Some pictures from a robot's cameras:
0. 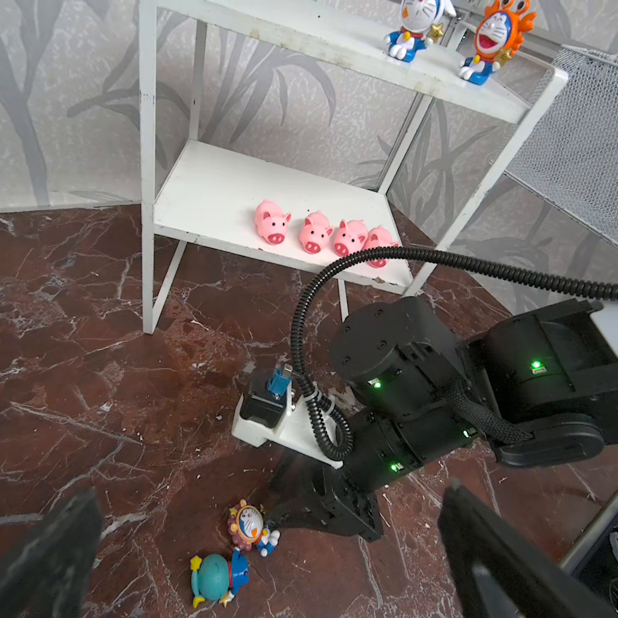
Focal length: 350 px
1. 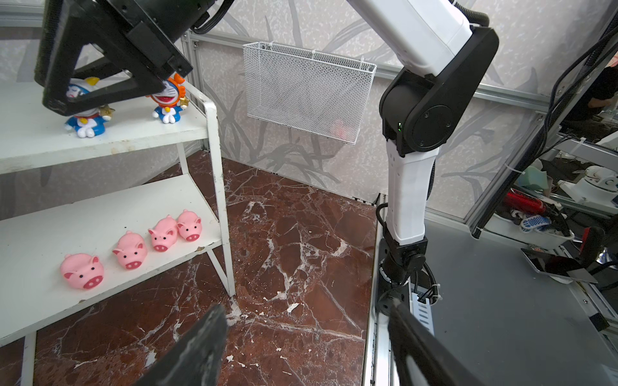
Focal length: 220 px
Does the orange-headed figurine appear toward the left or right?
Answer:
left
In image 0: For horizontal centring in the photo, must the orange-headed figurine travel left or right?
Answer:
left
